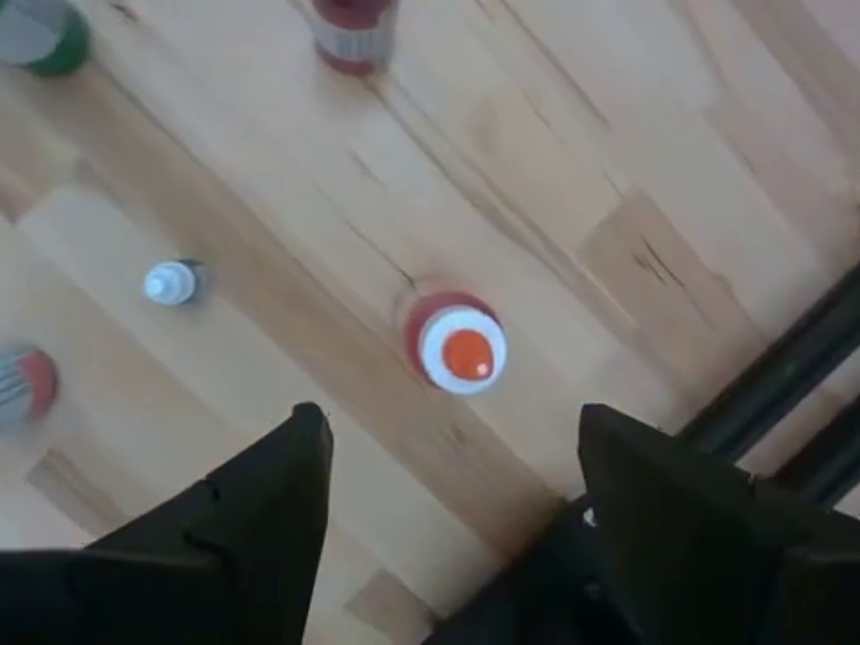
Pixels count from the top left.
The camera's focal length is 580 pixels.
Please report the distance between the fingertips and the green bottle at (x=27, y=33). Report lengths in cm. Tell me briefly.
Estimated at 21.7 cm.
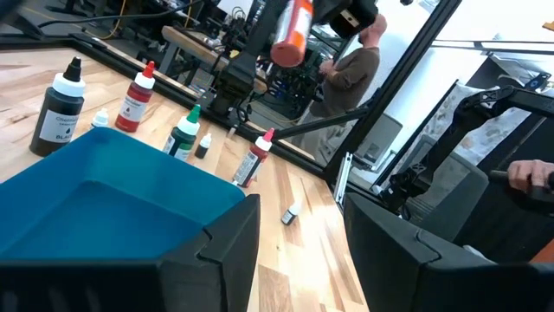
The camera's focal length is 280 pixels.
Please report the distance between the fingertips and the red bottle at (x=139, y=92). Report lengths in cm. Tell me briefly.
Estimated at 42.2 cm.
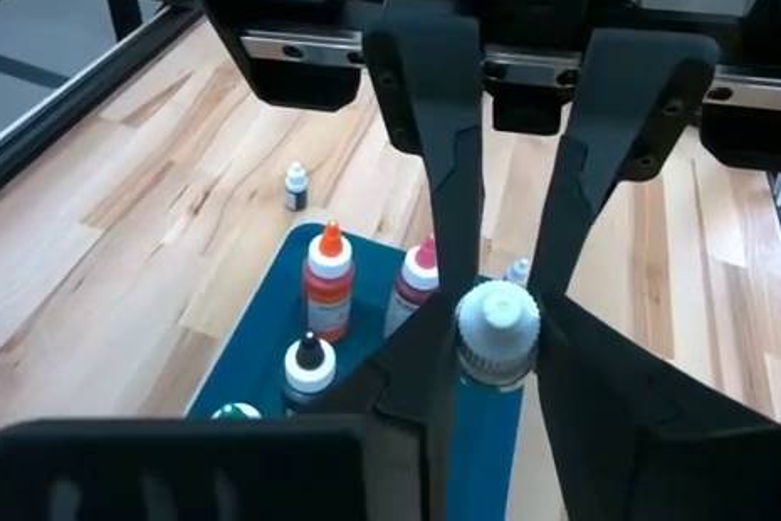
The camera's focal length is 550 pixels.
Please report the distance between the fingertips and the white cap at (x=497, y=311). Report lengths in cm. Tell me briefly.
Estimated at 1.9 cm.
